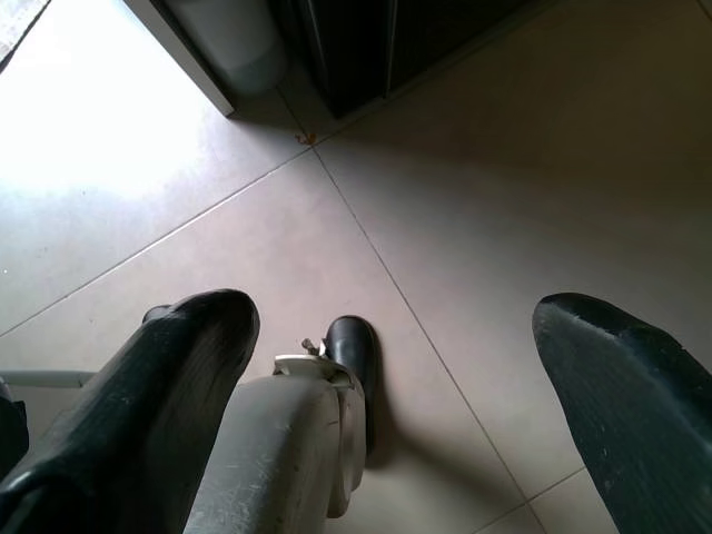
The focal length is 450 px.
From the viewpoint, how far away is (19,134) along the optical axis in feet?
2.266

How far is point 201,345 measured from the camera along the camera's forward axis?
0.074 meters

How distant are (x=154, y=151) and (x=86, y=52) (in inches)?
7.60

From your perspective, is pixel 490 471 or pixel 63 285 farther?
pixel 63 285

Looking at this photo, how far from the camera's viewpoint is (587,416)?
0.264ft

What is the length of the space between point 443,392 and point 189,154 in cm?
49.8

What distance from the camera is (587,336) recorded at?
8.0cm

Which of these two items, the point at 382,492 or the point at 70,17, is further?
the point at 70,17

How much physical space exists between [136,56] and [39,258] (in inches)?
13.41

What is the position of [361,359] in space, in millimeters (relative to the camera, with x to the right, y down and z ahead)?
(7, 130, 574)

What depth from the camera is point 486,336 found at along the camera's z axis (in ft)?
1.964

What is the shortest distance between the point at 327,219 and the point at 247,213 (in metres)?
0.118

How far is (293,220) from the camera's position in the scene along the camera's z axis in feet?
2.104

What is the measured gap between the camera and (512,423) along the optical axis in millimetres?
595

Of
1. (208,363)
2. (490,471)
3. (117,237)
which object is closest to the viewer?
(208,363)

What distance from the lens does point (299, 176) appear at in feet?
2.110

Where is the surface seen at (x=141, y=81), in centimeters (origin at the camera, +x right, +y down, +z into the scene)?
(-32.1, -26.6, 67.3)

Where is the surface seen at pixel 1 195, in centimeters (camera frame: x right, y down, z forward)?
(-54.5, -9.7, 68.9)

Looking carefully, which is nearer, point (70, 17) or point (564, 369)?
point (564, 369)

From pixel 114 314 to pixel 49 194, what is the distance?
211 millimetres

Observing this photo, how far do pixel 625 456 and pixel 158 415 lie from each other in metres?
0.071

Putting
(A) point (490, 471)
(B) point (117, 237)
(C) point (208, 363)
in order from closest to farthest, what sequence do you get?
(C) point (208, 363)
(A) point (490, 471)
(B) point (117, 237)

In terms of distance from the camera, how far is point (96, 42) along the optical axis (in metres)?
0.684
